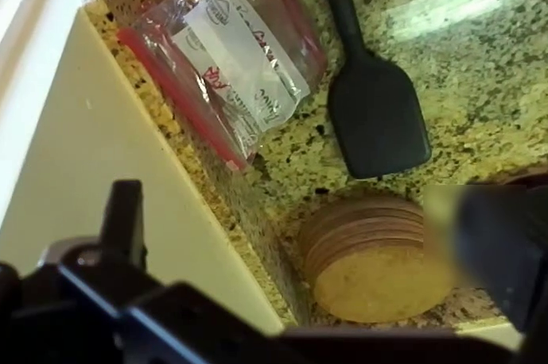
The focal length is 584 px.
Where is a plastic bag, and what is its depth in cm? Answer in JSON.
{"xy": [237, 50], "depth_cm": 52.9}
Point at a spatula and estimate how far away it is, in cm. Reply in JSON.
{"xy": [377, 114], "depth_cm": 64.8}
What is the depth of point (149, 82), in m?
0.529
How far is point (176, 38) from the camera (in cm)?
51.0
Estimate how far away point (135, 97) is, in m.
0.538
